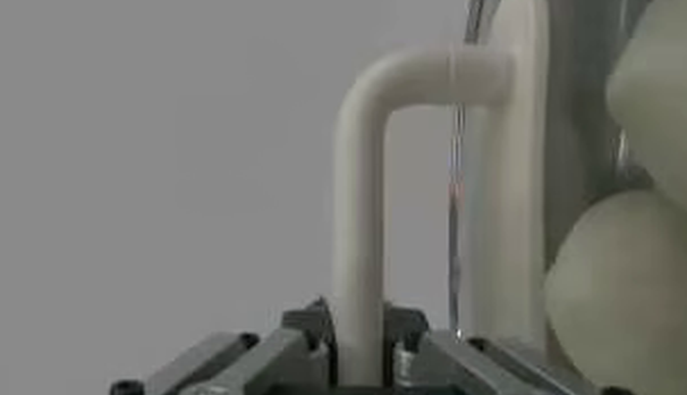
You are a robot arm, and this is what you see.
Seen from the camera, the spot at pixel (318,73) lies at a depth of 51 centimetres.
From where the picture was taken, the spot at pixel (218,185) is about 51 centimetres away.
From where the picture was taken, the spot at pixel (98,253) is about 51 centimetres away.
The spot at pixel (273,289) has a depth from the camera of 52 centimetres.
